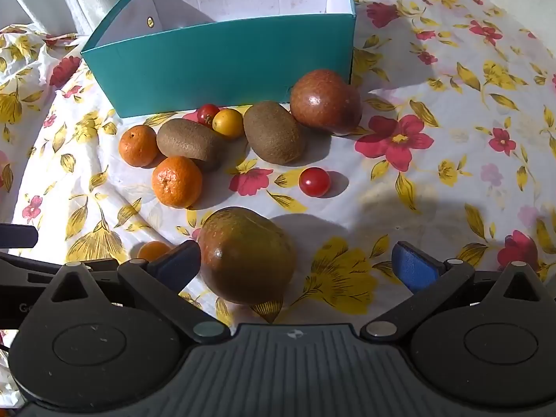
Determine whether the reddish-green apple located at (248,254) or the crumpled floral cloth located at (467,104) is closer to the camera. the reddish-green apple
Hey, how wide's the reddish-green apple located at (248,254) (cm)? 6.7 centimetres
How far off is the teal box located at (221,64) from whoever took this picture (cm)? 26.4 centimetres
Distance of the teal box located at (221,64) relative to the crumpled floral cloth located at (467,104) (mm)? 291 millimetres
